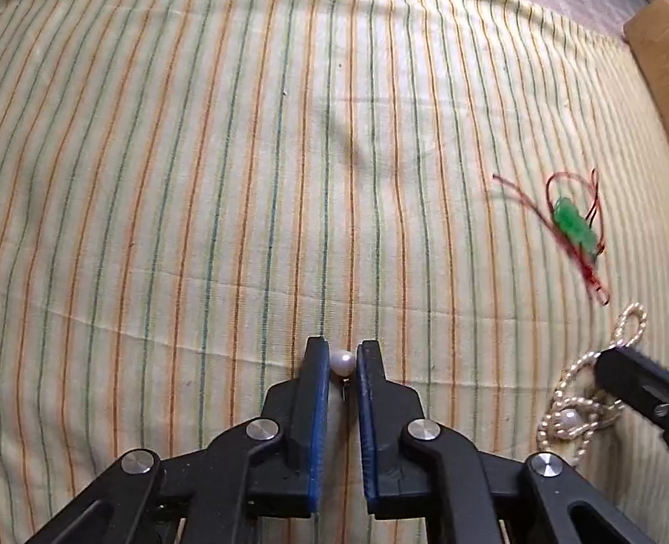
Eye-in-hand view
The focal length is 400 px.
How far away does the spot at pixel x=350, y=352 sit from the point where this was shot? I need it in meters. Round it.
0.13 meters
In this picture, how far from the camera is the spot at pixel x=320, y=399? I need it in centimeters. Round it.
9 centimeters
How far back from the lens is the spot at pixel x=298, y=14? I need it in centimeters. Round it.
15 centimeters
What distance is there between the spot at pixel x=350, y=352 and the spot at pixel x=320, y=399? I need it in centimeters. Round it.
4 centimeters
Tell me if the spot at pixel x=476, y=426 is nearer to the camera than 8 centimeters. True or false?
False
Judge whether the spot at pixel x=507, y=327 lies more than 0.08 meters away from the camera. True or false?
True
